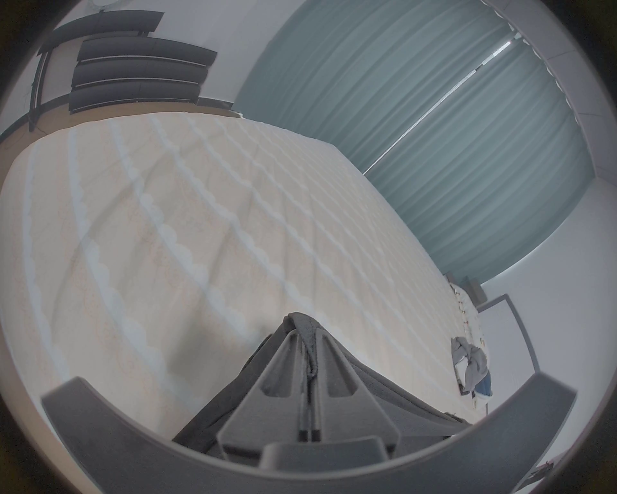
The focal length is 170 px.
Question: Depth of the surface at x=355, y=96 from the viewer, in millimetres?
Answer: 1030 millimetres

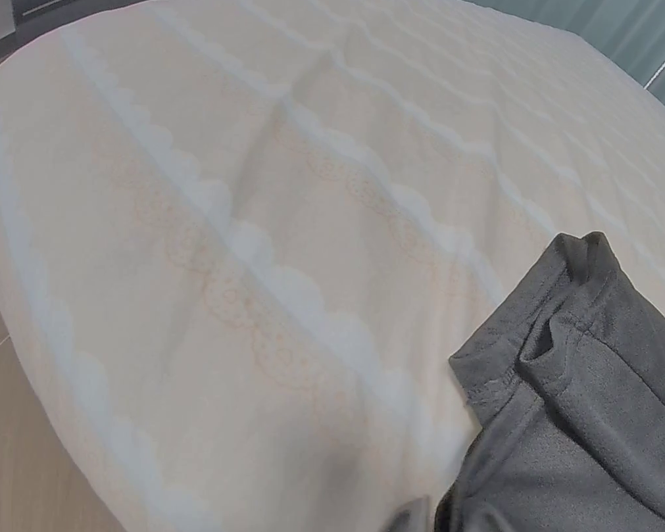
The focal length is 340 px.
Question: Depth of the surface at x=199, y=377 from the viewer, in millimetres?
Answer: 107 millimetres

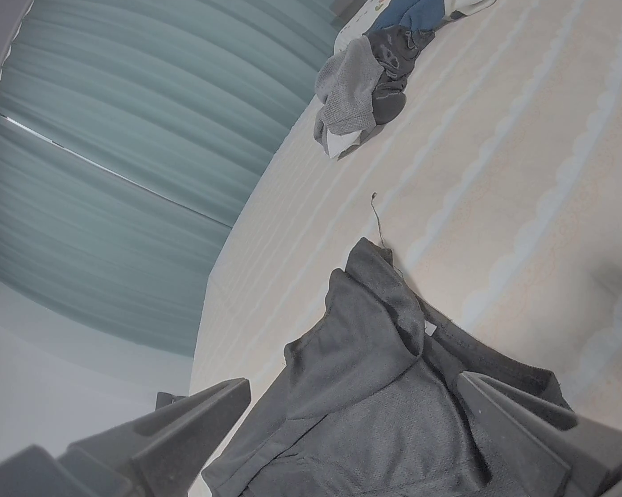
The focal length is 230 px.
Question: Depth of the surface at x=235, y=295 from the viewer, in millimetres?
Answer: 666 millimetres

